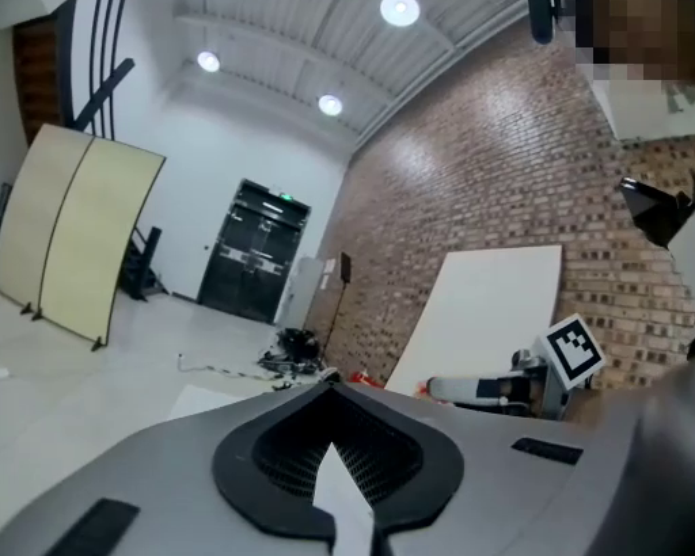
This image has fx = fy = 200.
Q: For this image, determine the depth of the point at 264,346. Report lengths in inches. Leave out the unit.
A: 124.2
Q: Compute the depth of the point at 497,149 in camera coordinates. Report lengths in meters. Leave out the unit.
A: 1.521
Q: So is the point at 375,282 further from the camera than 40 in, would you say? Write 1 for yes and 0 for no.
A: 1
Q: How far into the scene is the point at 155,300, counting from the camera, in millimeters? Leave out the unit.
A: 2970
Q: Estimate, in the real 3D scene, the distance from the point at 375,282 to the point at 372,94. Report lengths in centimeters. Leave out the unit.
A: 448.4
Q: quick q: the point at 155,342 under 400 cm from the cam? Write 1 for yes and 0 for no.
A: 1
